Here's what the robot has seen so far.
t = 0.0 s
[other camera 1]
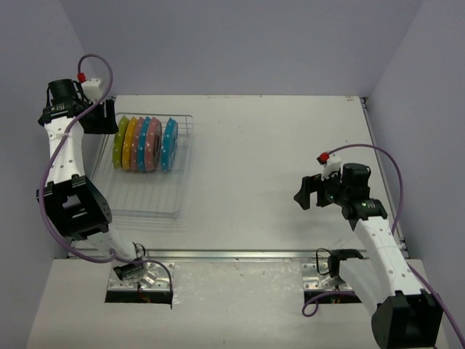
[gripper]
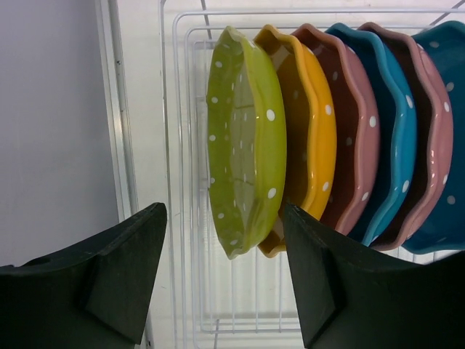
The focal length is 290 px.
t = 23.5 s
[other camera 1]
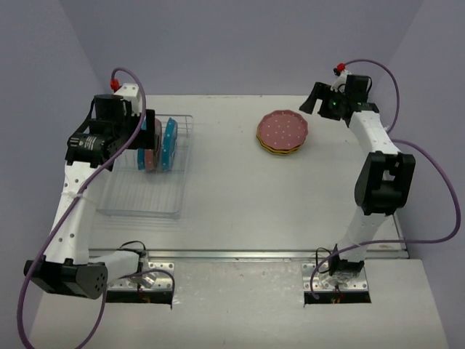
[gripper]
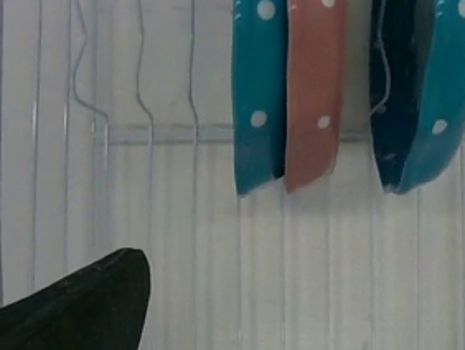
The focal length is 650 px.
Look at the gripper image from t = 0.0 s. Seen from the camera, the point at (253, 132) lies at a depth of 170 millimetres.
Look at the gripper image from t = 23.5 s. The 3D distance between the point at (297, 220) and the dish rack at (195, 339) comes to 109 millimetres.
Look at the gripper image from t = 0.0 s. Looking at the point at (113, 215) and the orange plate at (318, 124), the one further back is the point at (113, 215).
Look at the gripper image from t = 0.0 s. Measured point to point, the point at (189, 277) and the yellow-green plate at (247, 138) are 261 millimetres apart.
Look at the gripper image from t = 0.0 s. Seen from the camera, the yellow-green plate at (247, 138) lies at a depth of 182 millimetres.
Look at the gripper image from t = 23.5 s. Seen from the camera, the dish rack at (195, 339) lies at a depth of 454 millimetres.
